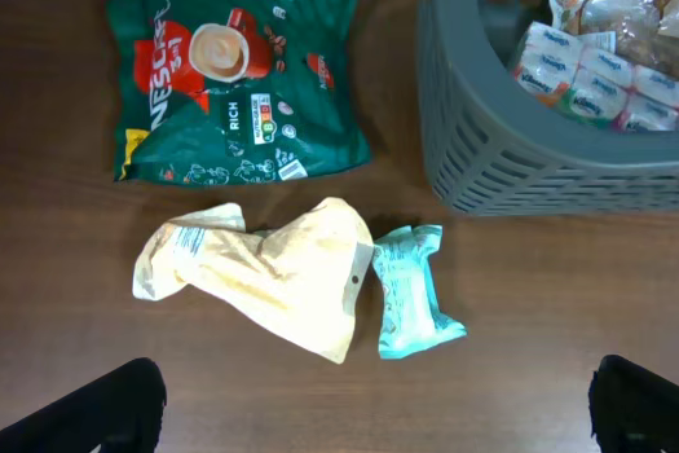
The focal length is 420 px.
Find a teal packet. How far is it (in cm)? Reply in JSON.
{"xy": [418, 328], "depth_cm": 37.7}
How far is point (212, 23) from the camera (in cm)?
37.3
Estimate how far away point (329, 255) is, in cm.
38.6
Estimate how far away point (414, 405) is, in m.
0.40
